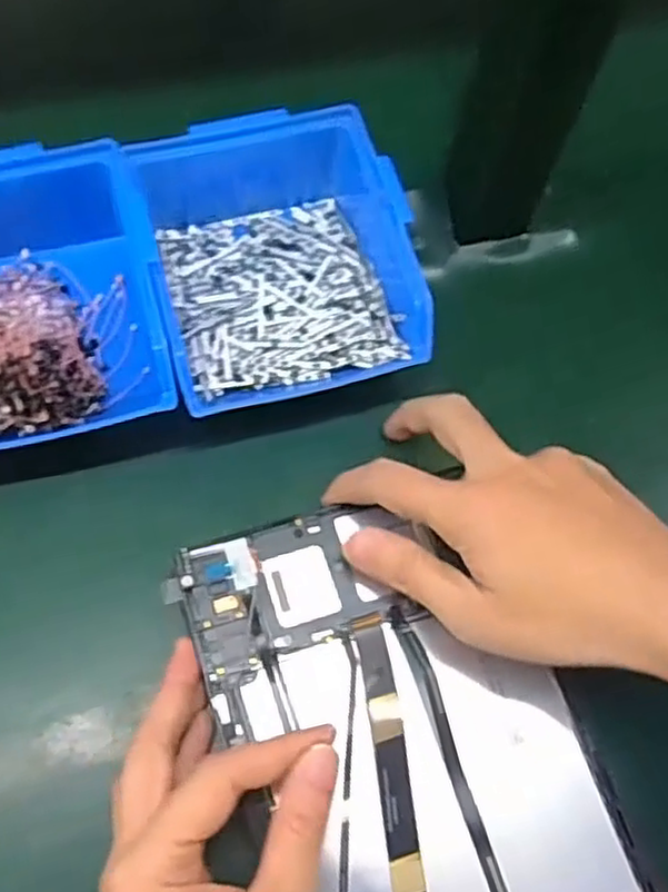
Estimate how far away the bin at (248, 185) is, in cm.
39.4
